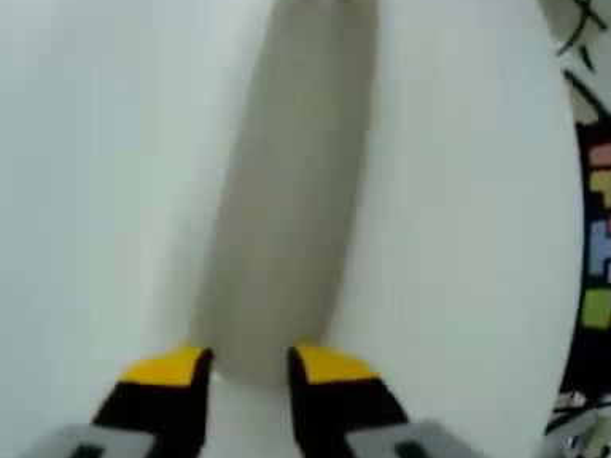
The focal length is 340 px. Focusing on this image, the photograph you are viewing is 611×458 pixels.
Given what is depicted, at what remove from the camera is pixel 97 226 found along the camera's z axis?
139 mm

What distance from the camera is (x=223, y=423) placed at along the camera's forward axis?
146mm

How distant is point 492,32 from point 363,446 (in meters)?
0.288

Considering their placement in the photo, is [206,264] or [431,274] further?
[431,274]

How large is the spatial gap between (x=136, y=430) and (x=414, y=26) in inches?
9.90

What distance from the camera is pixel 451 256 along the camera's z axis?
0.178m

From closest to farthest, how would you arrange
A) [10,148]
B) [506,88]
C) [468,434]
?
1. [10,148]
2. [468,434]
3. [506,88]

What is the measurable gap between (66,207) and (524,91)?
12.65 inches

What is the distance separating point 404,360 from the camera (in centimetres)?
16.9

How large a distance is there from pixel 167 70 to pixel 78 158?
6.7cm

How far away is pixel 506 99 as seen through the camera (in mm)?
201

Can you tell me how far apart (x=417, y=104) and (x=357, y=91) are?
4.0 cm

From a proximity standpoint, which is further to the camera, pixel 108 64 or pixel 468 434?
pixel 468 434

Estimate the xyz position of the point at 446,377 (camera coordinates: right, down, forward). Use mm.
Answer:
(87, 89, 174)

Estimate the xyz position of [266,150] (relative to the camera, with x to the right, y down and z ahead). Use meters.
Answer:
(-0.019, -0.039, 0.160)

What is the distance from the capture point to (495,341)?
18.4cm

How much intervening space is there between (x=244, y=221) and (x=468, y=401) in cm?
18.2

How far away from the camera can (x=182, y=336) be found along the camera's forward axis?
0.476 feet

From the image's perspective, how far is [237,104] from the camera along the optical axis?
0.158 m

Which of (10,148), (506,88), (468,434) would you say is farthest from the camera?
(506,88)

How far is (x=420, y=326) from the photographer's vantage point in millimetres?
172

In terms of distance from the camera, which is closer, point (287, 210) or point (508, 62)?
point (287, 210)

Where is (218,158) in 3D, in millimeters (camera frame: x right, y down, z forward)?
(-41, -34, 154)
